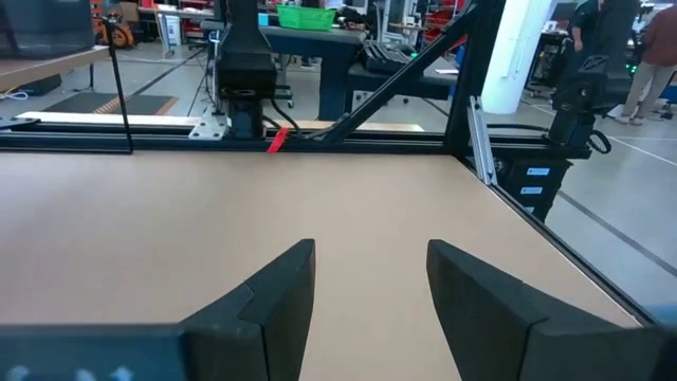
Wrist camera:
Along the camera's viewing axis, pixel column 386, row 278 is 13.2 in out.
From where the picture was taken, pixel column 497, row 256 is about 14.9 in away.
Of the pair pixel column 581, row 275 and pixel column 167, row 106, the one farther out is pixel column 167, row 106.
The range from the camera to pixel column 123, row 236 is 13.9 in.
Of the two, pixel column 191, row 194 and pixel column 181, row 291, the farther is pixel column 191, row 194.
